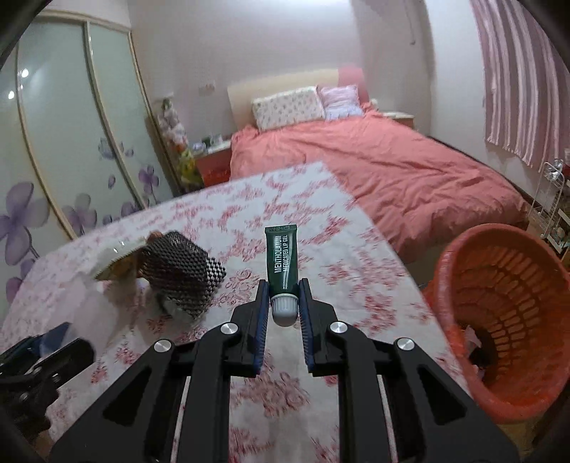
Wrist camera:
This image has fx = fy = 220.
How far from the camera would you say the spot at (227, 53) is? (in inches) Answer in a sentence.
From the lens, the spot at (227, 53) is about 61.3 inches away.
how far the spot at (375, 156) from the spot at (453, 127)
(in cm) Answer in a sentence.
The distance from the spot at (375, 156) to the spot at (453, 127) is 195.5 centimeters.
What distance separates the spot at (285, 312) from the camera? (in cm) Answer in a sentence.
The depth of the spot at (285, 312) is 10.4 centimeters.
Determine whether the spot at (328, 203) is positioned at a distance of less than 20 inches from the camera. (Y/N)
Y.
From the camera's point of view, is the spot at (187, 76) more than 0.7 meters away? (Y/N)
Y.
